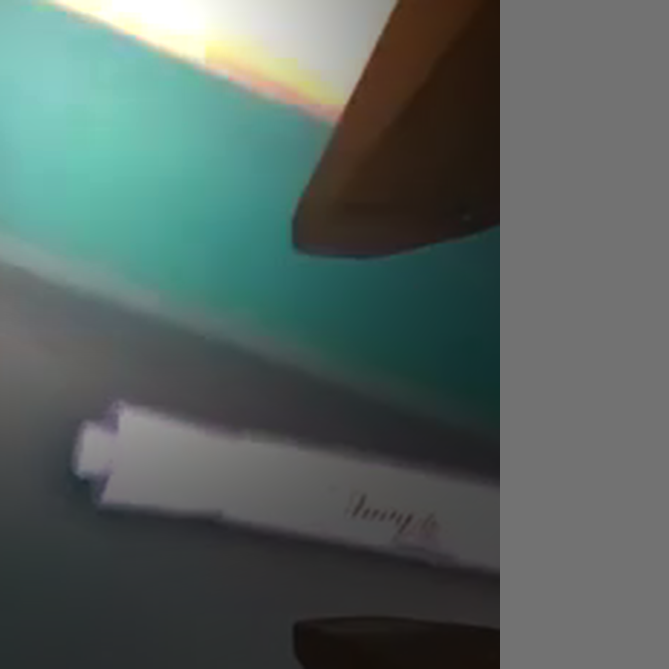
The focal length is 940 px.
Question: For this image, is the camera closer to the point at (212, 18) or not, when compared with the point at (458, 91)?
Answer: no

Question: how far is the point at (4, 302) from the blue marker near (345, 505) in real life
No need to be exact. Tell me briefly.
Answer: Estimated: 8 cm.

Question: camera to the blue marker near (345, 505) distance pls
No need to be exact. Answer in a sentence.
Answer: It's about 20 cm away.

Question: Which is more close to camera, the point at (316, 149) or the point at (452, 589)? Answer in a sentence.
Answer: The nearer one is the point at (316, 149).

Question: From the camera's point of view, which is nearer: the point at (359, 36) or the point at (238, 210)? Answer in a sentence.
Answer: The point at (238, 210) is closer to the camera.

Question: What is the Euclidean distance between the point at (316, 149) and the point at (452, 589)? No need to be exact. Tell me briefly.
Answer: Best guess: 10 cm.

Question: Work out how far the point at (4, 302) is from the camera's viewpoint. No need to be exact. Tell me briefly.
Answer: Looks like 19 cm.

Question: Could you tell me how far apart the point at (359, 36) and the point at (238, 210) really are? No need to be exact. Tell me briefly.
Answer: Best guess: 9 cm.

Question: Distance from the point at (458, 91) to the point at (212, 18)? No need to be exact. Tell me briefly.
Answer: Around 16 cm.

